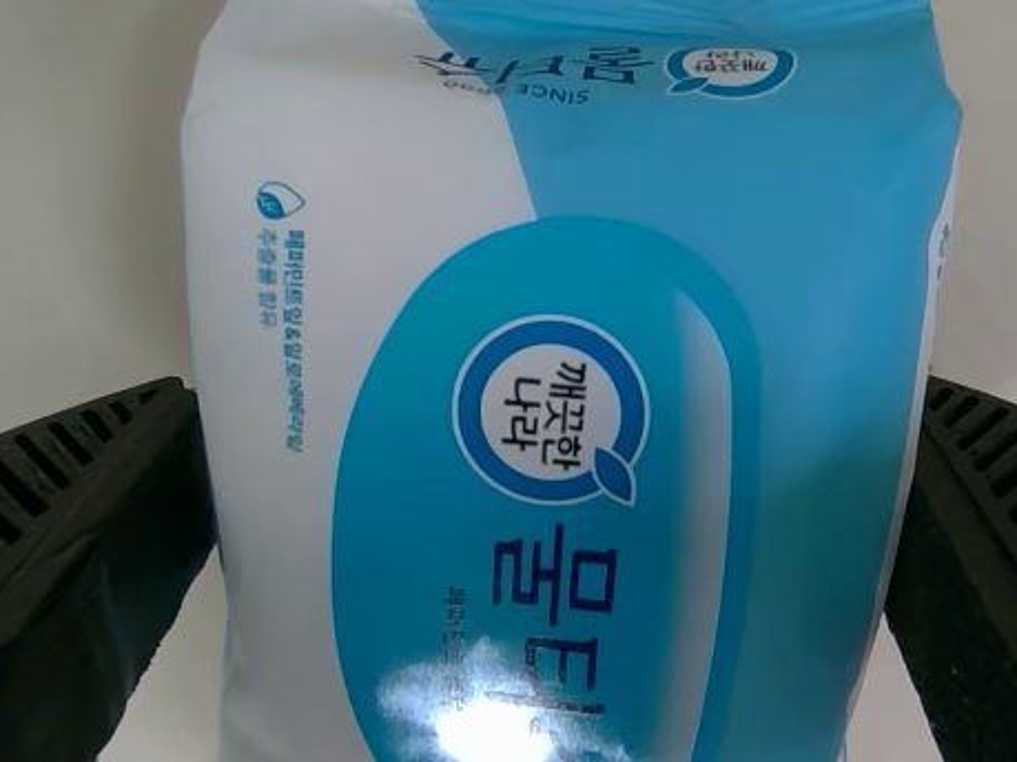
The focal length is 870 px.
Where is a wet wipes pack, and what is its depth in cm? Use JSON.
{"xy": [568, 227], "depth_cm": 8.1}
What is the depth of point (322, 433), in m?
0.086
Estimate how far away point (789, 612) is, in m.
0.092
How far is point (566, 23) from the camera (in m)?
0.097
